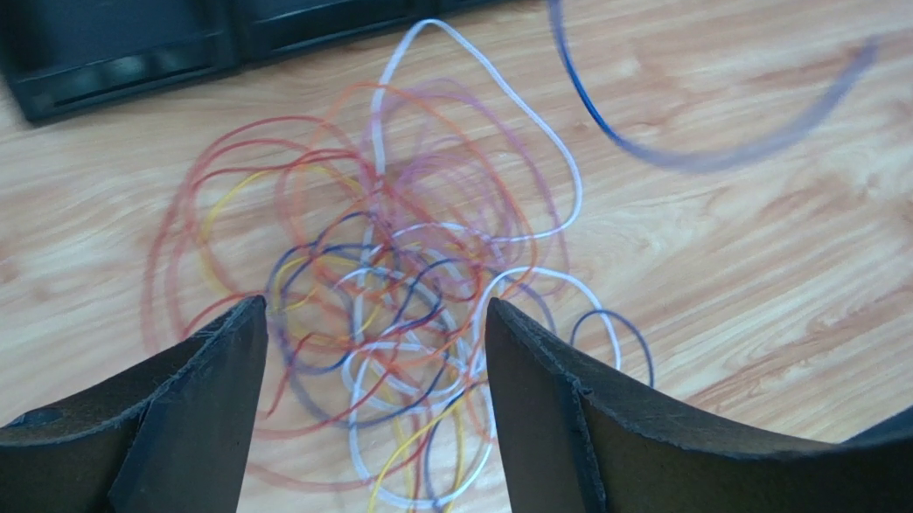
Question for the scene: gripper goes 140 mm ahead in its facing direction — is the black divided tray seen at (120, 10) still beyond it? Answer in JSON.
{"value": true}

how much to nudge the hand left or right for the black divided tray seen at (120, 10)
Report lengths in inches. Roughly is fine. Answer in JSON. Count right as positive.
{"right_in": -6}

